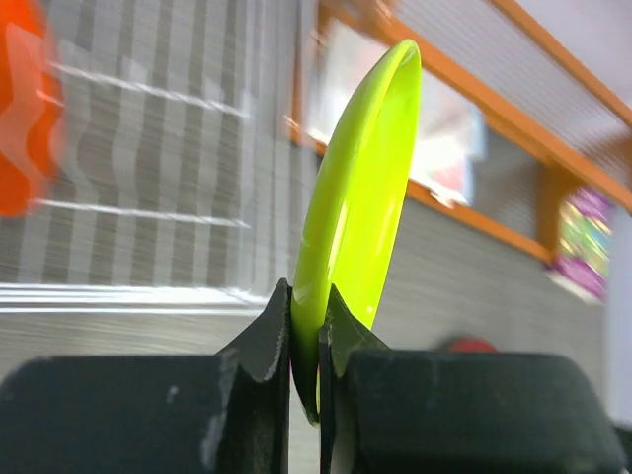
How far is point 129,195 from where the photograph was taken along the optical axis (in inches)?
13.18

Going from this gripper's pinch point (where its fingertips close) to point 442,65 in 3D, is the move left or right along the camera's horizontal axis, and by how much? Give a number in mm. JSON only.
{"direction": "right", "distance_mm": 113}

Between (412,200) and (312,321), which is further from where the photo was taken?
(412,200)

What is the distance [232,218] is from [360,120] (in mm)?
297

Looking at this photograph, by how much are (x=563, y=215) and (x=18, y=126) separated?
729 millimetres

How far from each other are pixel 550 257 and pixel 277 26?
52.7 cm

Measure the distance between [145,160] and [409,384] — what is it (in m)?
0.36

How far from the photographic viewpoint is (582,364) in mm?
662

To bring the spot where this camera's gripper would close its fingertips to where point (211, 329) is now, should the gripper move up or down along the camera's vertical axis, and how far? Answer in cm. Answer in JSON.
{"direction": "down", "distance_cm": 6.5}

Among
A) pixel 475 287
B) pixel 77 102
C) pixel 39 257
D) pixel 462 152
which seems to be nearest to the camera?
pixel 39 257

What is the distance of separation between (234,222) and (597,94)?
0.48 metres

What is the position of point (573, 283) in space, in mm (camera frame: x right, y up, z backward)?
(430, -75, -644)

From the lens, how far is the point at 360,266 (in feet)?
0.66

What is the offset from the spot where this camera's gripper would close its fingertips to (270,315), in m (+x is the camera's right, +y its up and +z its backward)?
(-0.009, -0.002, 0.047)

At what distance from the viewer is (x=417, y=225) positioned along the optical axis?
19.86 inches

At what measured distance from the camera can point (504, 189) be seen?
0.61m

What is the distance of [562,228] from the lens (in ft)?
2.10

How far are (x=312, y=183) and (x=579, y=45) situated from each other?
0.35 m

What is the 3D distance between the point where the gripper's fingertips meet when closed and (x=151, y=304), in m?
0.23

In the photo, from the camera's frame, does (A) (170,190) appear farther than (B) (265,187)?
No

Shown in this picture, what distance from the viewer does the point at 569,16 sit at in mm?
415

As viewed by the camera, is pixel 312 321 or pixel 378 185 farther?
pixel 378 185

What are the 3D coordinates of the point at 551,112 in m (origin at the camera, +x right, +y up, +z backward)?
(0.342, 0.185, -0.560)

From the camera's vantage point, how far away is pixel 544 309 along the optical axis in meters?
0.63

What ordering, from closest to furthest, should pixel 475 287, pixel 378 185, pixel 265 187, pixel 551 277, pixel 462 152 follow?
1. pixel 378 185
2. pixel 265 187
3. pixel 462 152
4. pixel 475 287
5. pixel 551 277

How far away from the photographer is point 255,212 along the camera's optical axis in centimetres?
39.3

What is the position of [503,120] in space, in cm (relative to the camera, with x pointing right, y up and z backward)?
(18.6, 11.8, -38.4)
